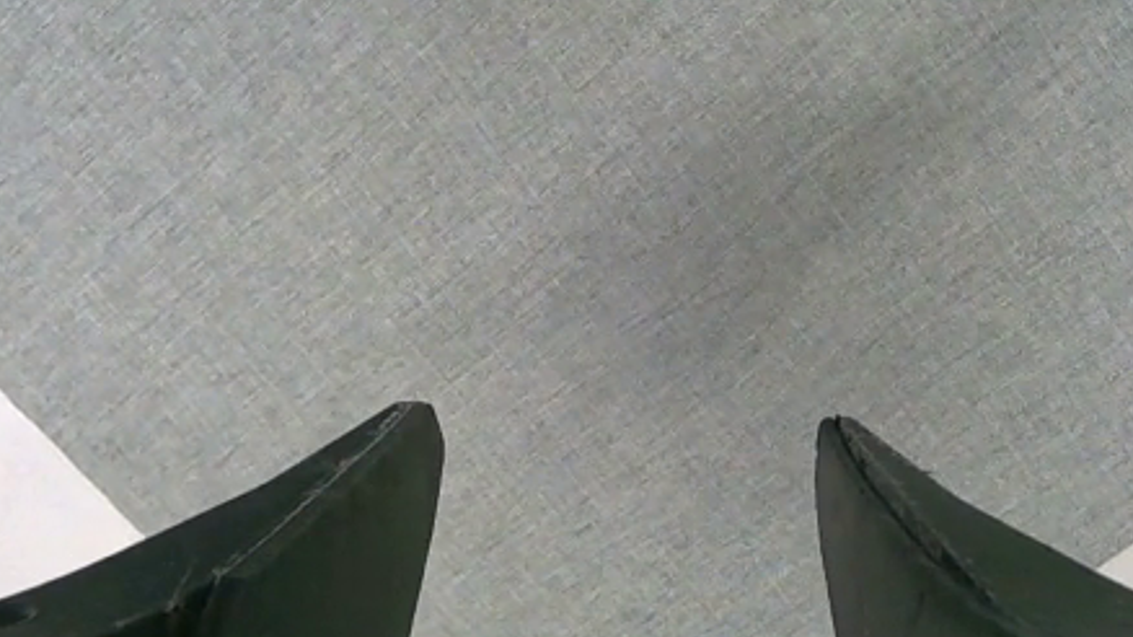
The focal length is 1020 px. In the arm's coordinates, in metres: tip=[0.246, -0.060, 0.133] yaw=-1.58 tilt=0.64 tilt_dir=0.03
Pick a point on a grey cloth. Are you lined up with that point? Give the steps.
Grey cloth: pixel (642, 76)
Spot straight below the gripper: (659, 274)
Gap right in the image ≈ -0.004 m
Gap up in the image ≈ 0.050 m
Image right, in the arm's axes = (cos(yaw), sin(yaw)) = (cos(-1.58), sin(-1.58)) = (-0.009, -1.000)
Image up, in the arm's axes = (-sin(yaw), cos(yaw)) = (1.000, -0.009)
Move = gap right * image right + gap up * image up = -0.004 * (-0.009, -1.000) + 0.050 * (1.000, -0.009) = (0.050, 0.004) m
Target = tip + move = (0.246, -0.060) + (0.050, 0.004) = (0.296, -0.056) m
Length of the move = sqrt(0.050^2 + 0.004^2) = 0.050 m
Lined up (within 0.02 m)? 0.050 >= 0.02, so no
